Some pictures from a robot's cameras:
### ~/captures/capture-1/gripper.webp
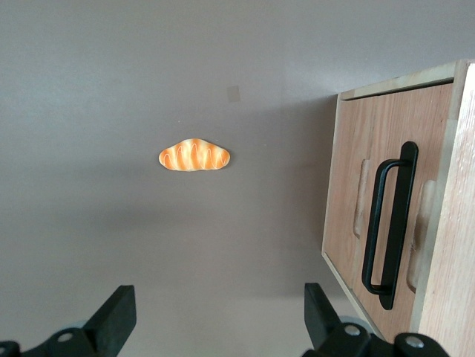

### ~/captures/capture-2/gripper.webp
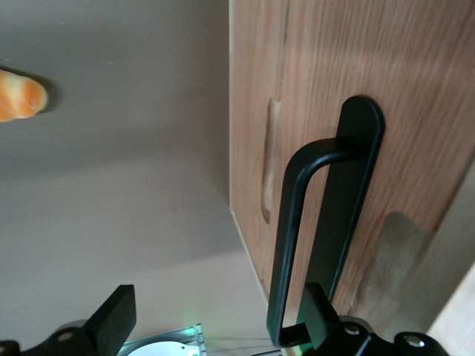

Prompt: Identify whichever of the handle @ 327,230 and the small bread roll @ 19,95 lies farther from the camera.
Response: The small bread roll lies farther out.

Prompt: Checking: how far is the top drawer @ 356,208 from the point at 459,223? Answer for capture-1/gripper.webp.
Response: The distance is about 19 cm.

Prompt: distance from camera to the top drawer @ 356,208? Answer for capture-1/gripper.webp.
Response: It's 46 cm away.

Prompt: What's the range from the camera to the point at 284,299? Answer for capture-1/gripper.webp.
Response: About 65 cm.

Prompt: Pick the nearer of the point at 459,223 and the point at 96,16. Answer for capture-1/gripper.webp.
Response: The point at 459,223, it seems.

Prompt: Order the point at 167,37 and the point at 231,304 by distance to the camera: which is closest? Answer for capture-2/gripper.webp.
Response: Looks like the point at 167,37.

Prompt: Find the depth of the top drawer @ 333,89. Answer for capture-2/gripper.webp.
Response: 15 cm from the camera.

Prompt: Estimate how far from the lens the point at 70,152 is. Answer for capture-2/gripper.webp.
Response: Looks like 36 cm.

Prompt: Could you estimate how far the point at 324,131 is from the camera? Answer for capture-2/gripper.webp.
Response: That's 16 cm.

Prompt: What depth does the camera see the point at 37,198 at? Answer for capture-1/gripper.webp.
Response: Roughly 60 cm from the viewpoint.

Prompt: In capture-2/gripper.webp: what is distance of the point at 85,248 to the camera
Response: 45 cm from the camera.

